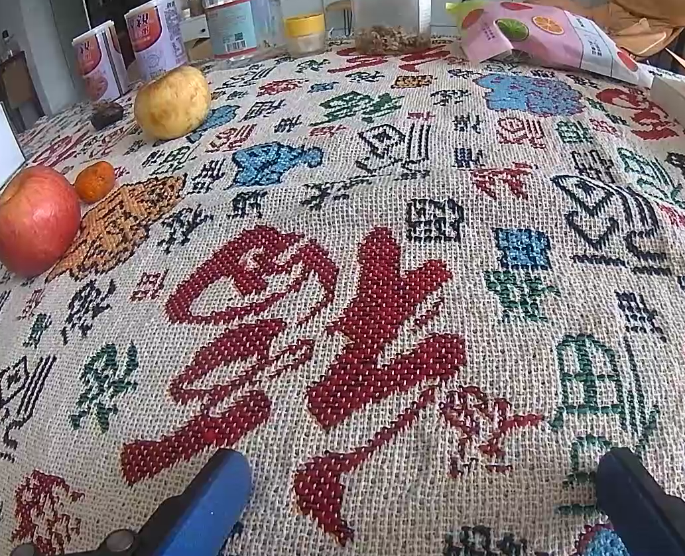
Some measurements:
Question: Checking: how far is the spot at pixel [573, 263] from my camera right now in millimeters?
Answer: 147

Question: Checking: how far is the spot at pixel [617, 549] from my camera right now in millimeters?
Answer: 72

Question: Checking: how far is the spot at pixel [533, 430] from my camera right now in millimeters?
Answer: 103

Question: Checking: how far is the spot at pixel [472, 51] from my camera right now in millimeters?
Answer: 317

